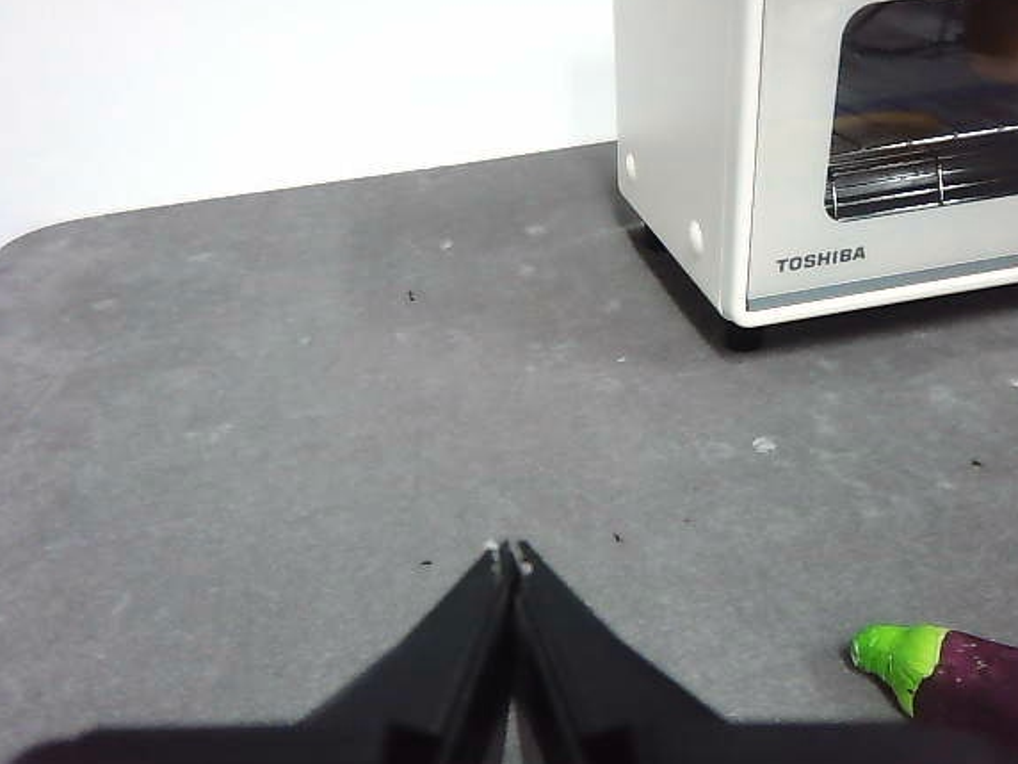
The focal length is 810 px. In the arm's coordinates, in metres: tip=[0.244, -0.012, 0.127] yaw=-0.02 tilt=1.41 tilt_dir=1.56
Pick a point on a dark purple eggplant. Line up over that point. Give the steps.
Dark purple eggplant: pixel (953, 679)
Spot straight below the gripper: below the image
Gap right in the image ≈ 0.108 m
Gap up in the image ≈ 0.058 m
Image right, in the arm's axes = (cos(yaw), sin(yaw)) = (cos(-0.02), sin(-0.02)) = (1.000, -0.020)
Image up, in the arm's axes = (-sin(yaw), cos(yaw)) = (0.020, 1.000)
Move = gap right × image right + gap up × image up = 0.108 × (1.000, -0.020) + 0.058 × (0.020, 1.000) = (0.109, 0.056) m
Goal = tip + move = (0.244, -0.012) + (0.109, 0.056) = (0.353, 0.044) m
Length of the move = √(0.109² + 0.056²) = 0.123 m
Lined up before moving (within 0.02 m)? 0.123 ≥ 0.02, so no
